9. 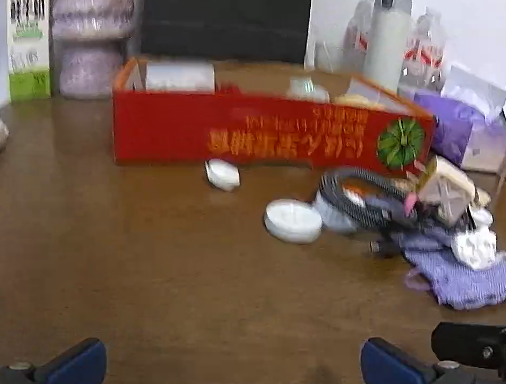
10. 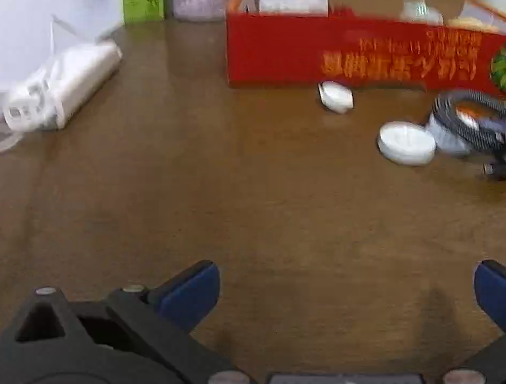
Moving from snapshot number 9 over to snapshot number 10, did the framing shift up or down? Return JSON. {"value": "down"}
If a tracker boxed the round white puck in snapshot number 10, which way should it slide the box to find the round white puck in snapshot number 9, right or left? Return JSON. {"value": "left"}
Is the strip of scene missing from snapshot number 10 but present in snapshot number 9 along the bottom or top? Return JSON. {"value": "top"}
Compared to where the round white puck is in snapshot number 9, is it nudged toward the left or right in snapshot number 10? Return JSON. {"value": "right"}
